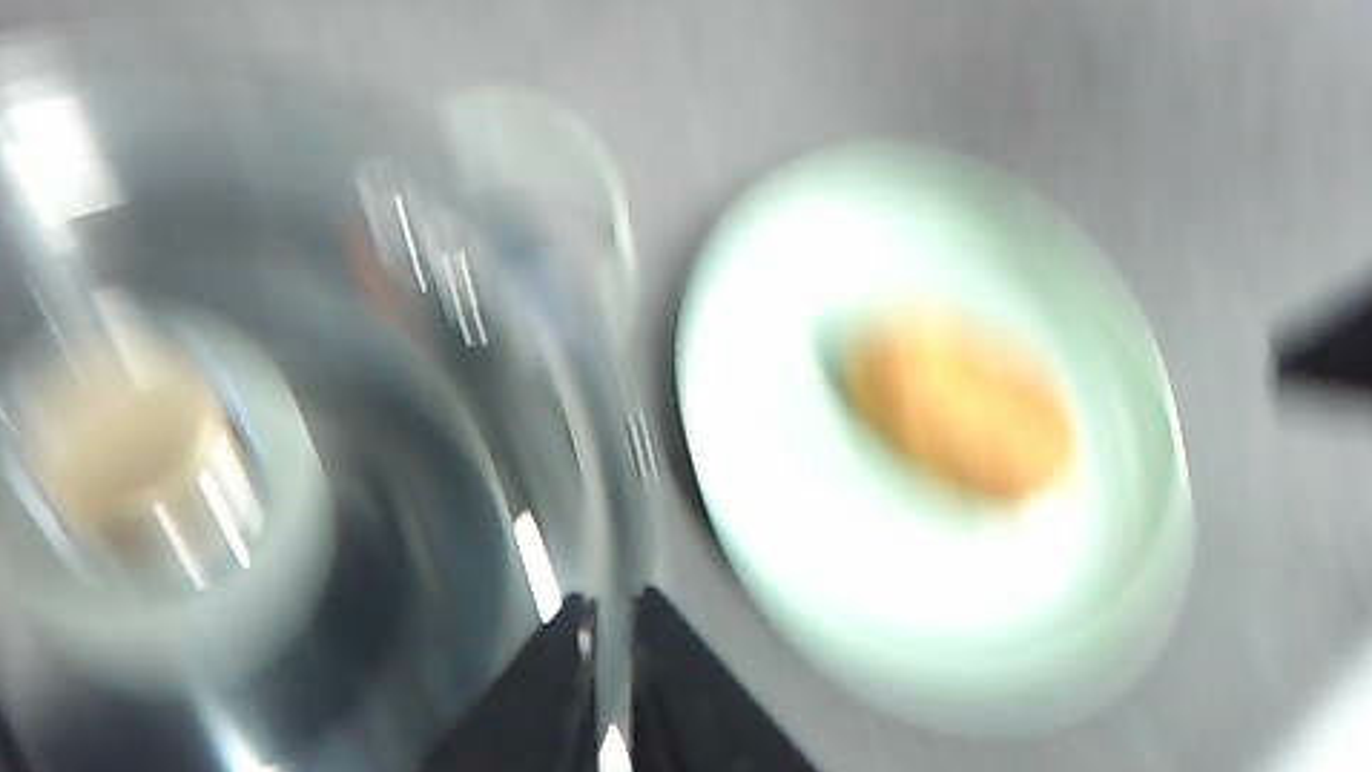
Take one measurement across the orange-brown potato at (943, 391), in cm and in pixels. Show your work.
True span ≈ 9.4 cm
Edges: (853, 336), (1071, 470)
Span in pixels = √((1071 − 853)² + (470 − 336)²) = 256 px
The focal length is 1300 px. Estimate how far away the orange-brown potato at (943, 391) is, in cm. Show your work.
Depth = focal length × true span ÷ span in pixels = 1300 × 9.4 ÷ 256 = 47.7 cm
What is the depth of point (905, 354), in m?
0.48
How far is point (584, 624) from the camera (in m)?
0.13
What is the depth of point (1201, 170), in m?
0.62
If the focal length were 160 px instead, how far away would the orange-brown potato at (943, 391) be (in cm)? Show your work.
Depth = focal length × true span ÷ span in pixels = 160 × 9.4 ÷ 256 = 5.9 cm
